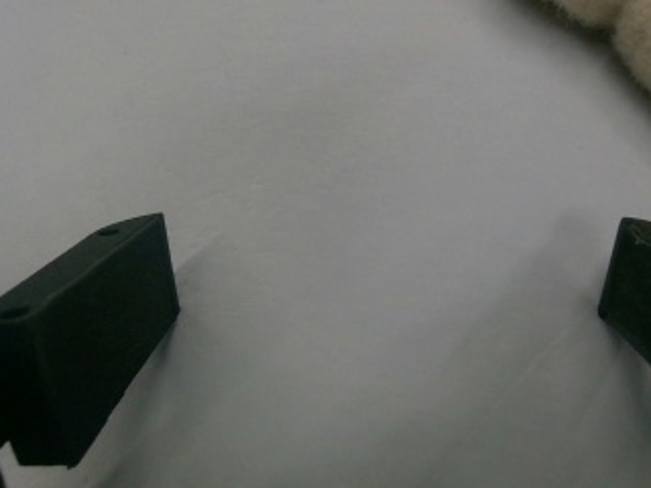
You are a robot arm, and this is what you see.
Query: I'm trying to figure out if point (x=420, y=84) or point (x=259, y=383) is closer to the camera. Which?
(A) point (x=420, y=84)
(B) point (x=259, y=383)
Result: (B) point (x=259, y=383)
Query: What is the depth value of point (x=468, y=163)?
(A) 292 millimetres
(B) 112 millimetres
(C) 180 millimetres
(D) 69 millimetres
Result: (B) 112 millimetres
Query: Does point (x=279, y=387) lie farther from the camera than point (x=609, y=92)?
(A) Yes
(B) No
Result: (B) No
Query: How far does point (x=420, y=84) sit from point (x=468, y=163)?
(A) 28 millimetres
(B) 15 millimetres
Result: (A) 28 millimetres
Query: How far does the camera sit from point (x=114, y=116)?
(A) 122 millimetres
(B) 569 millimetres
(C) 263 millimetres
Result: (A) 122 millimetres
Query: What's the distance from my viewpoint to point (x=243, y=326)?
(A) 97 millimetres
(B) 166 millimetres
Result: (A) 97 millimetres
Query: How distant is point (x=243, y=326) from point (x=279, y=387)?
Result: 15 millimetres.
